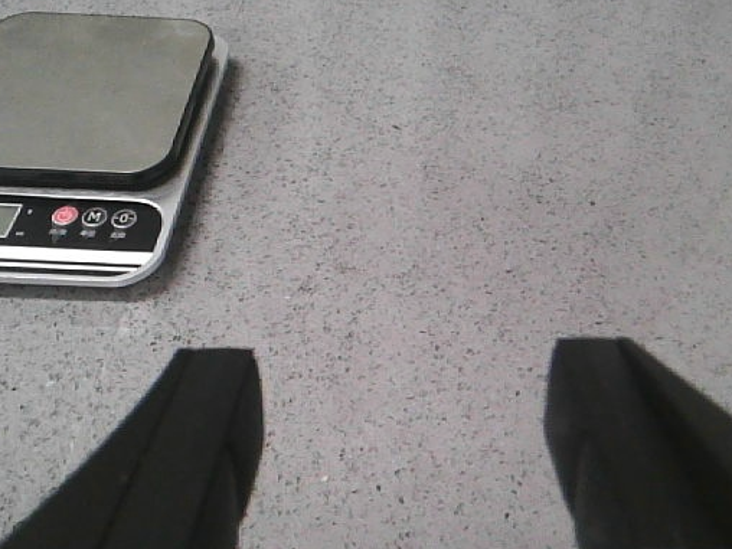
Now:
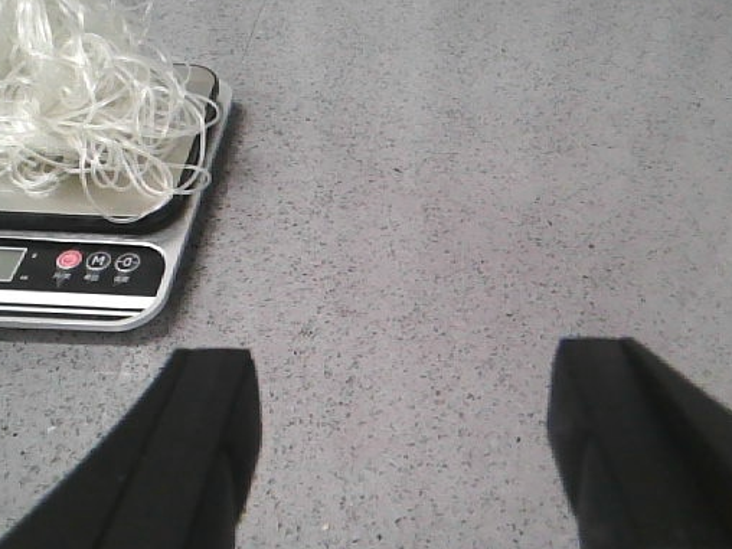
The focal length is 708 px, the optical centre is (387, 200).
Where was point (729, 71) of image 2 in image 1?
out of view
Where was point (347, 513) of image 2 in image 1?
[347, 465]
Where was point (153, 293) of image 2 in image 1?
[150, 249]
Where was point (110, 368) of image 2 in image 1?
[108, 323]
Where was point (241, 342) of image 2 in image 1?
[239, 299]
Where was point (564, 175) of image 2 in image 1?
[565, 132]
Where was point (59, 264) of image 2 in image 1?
[55, 220]
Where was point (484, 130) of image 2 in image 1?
[485, 87]
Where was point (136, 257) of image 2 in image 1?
[132, 213]
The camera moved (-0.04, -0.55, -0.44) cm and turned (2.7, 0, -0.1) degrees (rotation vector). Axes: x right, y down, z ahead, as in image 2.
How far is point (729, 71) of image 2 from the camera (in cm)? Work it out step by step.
Match in image 1: out of view, so can't triangulate
Estimated depth ≈ 54.6 cm
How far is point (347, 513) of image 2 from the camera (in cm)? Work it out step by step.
Match in image 1: (347, 465)
Lens distortion: small
Corrected for the turn = (347, 465) rotated by (-2.7, 0, 0.1) degrees = (346, 504)
Shift in y = 504 - 513 = -9 px, too small to triangulate
Estimated depth ≈ 29.3 cm
